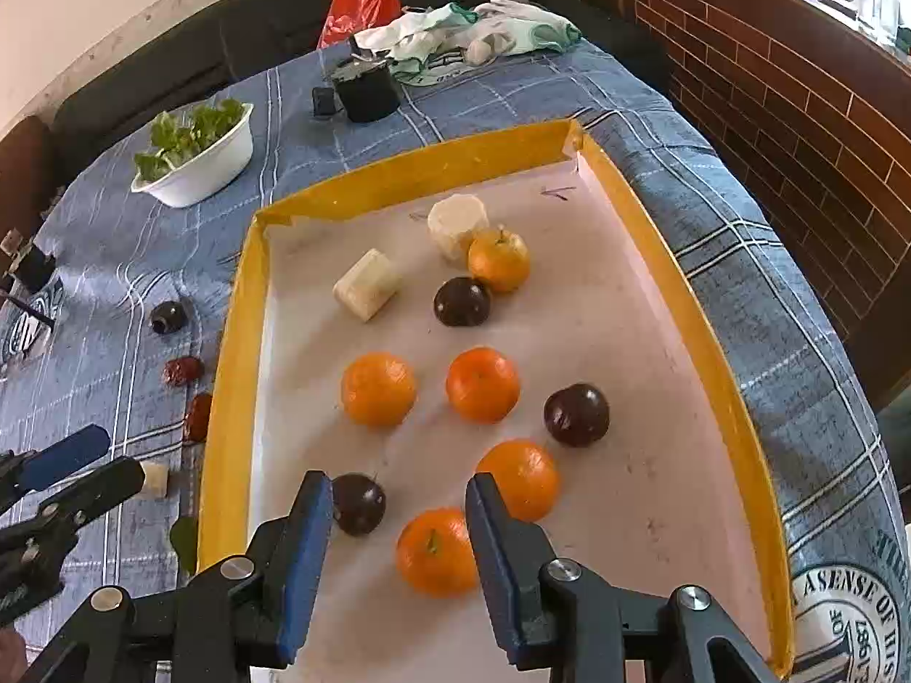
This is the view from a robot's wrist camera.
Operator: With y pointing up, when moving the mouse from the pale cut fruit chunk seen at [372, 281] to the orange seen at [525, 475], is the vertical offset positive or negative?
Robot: Negative
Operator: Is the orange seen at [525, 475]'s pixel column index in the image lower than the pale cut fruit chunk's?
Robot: No
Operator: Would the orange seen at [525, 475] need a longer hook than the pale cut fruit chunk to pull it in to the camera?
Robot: No
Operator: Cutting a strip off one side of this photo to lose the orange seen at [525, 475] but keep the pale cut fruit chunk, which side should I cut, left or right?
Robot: Right
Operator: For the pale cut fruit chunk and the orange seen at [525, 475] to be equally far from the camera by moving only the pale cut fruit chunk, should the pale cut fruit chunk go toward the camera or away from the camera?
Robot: Toward the camera
